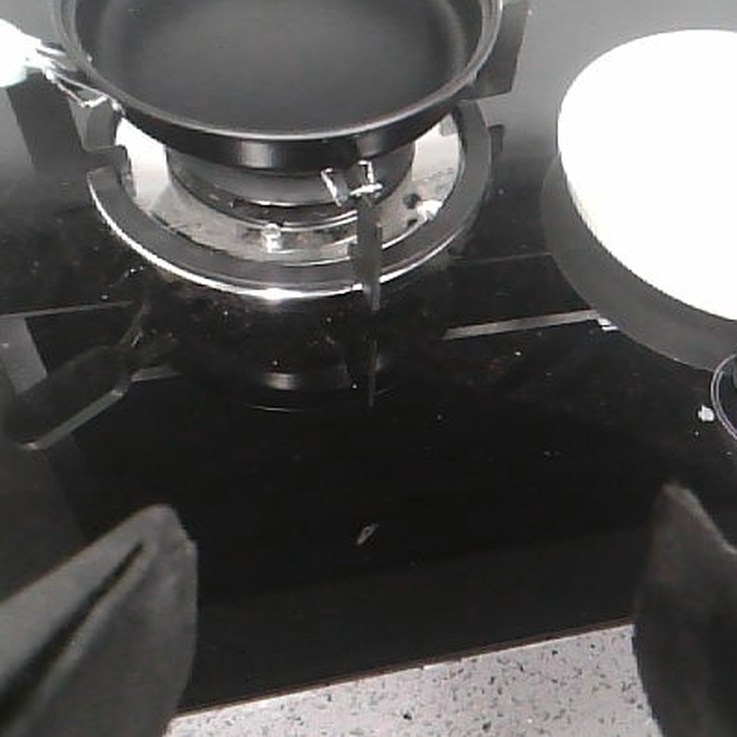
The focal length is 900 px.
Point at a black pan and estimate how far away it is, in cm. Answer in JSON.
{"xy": [255, 71], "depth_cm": 34.3}
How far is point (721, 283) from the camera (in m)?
0.376
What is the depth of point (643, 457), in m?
0.341
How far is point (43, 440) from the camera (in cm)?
32.4
